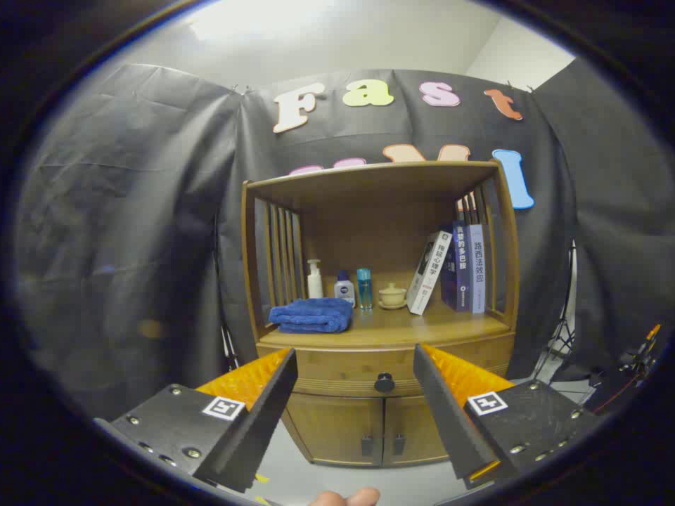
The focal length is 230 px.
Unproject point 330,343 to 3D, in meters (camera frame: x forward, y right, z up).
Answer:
(0.429, -0.017, -0.207)

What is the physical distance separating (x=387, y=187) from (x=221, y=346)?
88.2 cm

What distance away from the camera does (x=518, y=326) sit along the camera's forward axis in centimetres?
70.3

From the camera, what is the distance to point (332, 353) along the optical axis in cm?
40.5

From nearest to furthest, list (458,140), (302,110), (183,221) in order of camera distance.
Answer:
(183,221)
(458,140)
(302,110)

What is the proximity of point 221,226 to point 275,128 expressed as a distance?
592 mm

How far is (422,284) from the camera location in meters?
0.561

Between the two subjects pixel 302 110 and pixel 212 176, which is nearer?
pixel 212 176

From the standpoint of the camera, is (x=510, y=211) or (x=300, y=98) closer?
(x=510, y=211)

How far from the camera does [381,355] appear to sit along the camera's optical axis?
15.24 inches

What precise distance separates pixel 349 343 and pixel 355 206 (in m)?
0.488

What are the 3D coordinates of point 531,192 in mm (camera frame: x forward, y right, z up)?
(699, 824, 315)

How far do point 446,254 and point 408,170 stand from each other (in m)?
0.313

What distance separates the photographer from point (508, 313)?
0.362 m

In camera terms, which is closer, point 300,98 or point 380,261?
point 380,261

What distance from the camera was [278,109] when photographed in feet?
3.073

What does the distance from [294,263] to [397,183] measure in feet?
1.339

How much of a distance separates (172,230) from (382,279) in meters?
0.757

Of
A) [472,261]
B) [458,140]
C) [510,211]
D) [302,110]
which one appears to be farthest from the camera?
[302,110]

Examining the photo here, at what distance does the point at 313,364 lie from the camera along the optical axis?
1.349 ft

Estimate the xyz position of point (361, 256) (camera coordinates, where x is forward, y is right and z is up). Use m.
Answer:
(0.767, 0.078, -0.015)

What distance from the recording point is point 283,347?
0.428 meters

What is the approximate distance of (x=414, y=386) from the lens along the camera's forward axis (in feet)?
1.204
